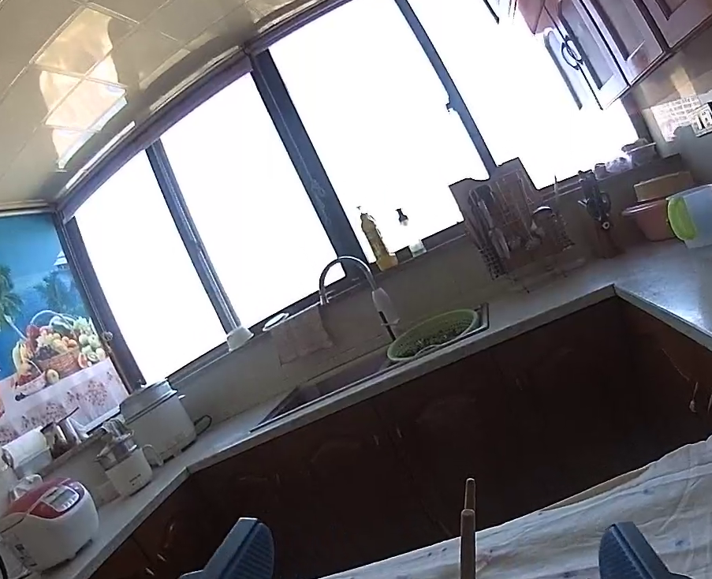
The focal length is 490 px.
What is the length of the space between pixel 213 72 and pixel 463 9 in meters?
1.12

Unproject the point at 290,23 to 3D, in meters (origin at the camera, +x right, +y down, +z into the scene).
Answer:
(-0.333, -1.219, 1.962)

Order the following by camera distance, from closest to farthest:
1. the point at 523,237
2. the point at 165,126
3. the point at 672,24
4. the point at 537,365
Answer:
the point at 672,24, the point at 537,365, the point at 523,237, the point at 165,126

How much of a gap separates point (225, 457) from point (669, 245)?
150.7cm

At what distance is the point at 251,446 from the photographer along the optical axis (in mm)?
1416

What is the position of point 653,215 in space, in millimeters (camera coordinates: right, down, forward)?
(900, -273, 1303)

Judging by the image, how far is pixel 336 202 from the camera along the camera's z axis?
6.656ft

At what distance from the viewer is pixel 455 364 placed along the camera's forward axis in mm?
1234

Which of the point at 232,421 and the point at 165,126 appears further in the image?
the point at 165,126

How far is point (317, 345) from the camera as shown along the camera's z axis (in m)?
1.89

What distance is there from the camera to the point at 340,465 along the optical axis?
1.35m

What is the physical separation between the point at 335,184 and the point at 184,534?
1.45 m

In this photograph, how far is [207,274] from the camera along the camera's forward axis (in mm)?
2218

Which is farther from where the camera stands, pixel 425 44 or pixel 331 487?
pixel 425 44

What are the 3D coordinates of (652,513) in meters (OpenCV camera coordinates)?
(0.276, 0.201, 0.356)

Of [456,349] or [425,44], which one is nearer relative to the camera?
[456,349]

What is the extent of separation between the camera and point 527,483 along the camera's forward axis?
3.999ft

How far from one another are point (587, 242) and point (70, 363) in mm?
2253

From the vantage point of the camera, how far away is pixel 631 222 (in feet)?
4.68

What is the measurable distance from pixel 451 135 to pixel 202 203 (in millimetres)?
1158

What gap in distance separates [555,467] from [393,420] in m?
0.48

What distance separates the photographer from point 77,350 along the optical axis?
6.929 feet

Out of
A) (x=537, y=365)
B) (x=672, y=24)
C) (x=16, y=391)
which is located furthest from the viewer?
(x=16, y=391)
